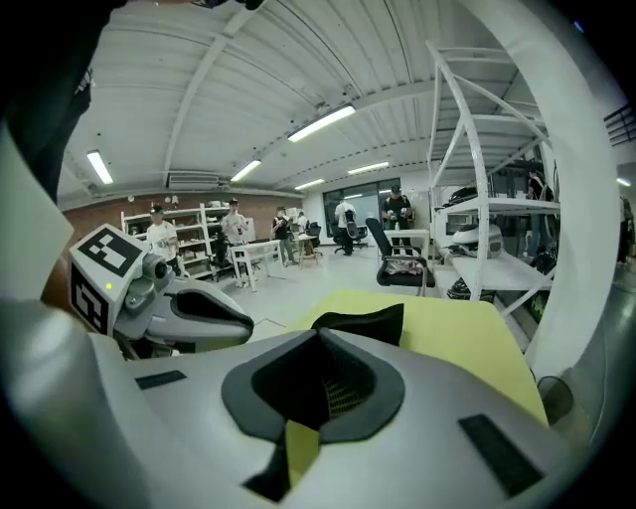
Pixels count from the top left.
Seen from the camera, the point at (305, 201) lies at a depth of 6.1 meters.
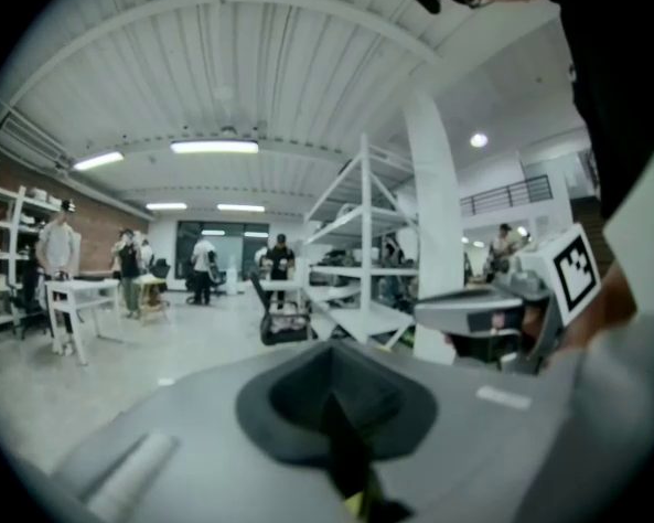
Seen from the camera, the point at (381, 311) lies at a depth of 1.5 meters.
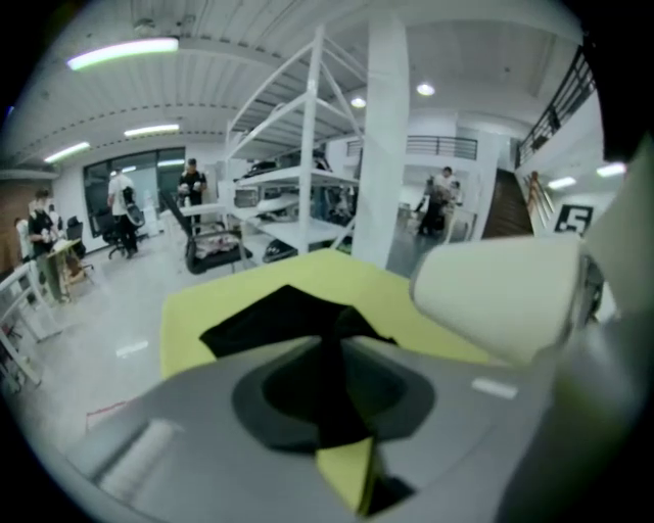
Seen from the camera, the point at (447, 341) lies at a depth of 0.3 meters.
